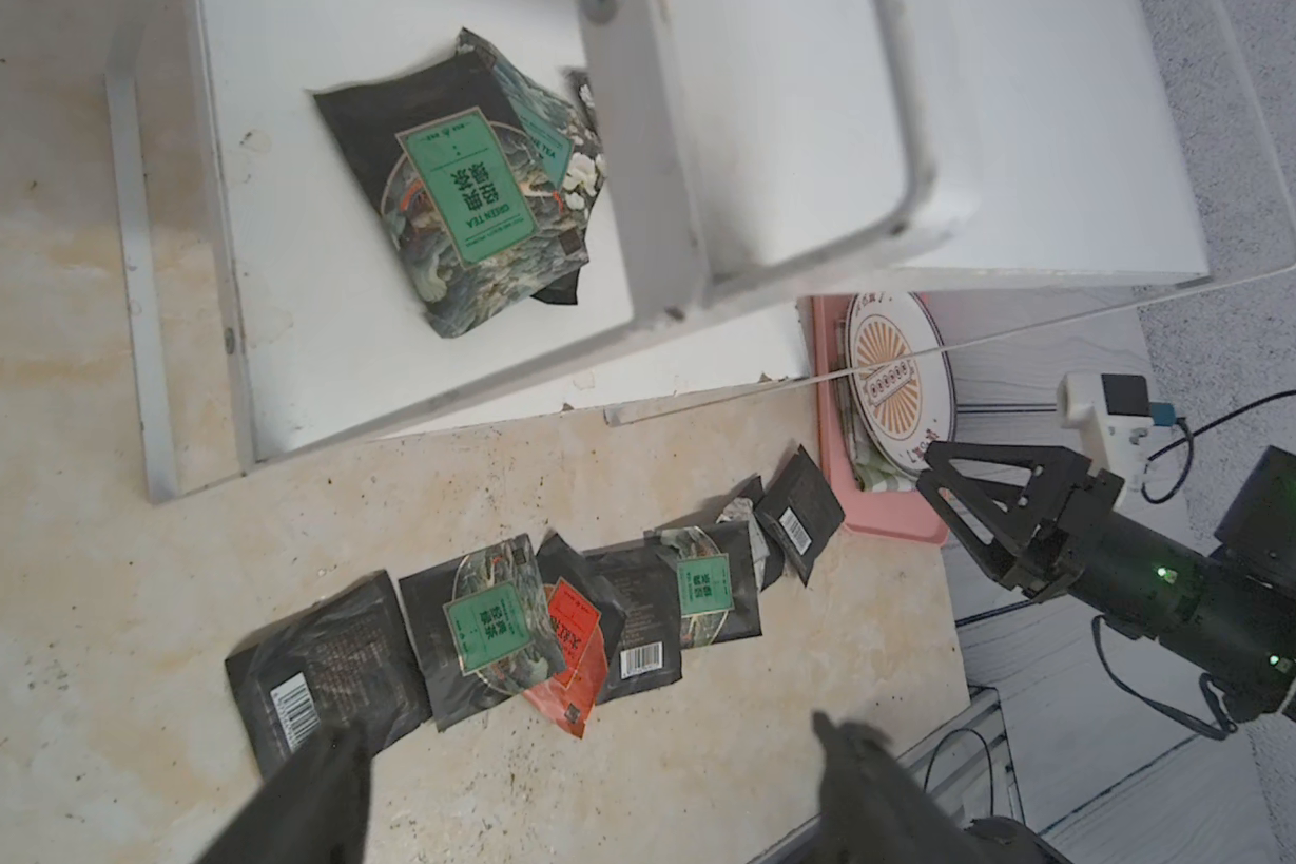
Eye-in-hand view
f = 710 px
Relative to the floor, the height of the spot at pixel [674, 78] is 13 inches.
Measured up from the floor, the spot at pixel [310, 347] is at 6 inches.
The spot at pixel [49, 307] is 0 inches above the floor.
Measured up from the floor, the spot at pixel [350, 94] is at 6 inches.
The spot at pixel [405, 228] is 7 inches above the floor.
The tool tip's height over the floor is 12 inches.
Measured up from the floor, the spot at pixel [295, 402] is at 6 inches.
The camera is 15 inches above the floor.
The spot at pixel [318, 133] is 6 inches above the floor.
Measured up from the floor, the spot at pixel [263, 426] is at 6 inches.
